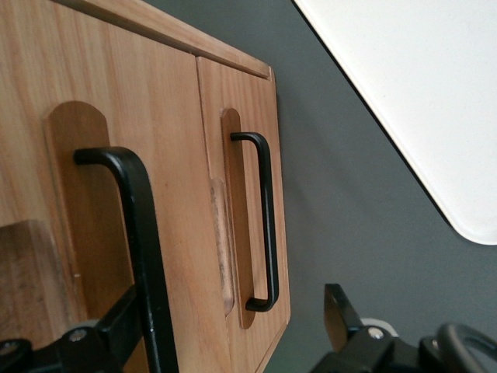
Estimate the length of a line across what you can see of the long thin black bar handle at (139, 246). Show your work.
True size ≈ 9.6 cm
Opposite edges: (103, 147), (174, 343)
Size in the image = sqrt((174 - 103)^2 + (343 - 147)^2) = 208 px
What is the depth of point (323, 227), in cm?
38.2
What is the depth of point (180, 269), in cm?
20.0
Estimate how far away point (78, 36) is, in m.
0.136
